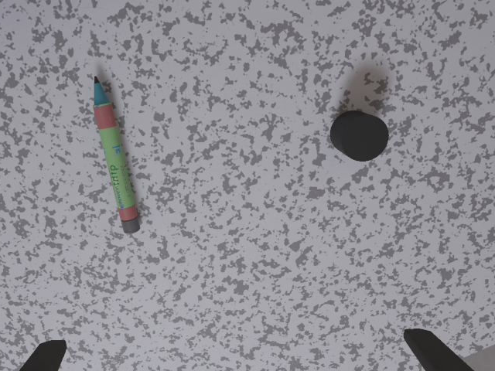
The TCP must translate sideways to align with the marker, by 7.2 cm to the left.
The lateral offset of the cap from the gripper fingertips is 10.0 cm to the right.
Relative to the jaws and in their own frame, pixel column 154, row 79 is 4.3 cm to the left, 6.7 cm up and 19.1 cm forward.
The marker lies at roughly 28.9 cm from the camera.
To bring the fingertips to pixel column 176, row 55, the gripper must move 2.6 cm to the left, 8.4 cm up and 19.2 cm forward.
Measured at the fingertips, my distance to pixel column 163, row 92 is 20.3 cm.
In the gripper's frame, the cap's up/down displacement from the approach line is 3.2 cm up.
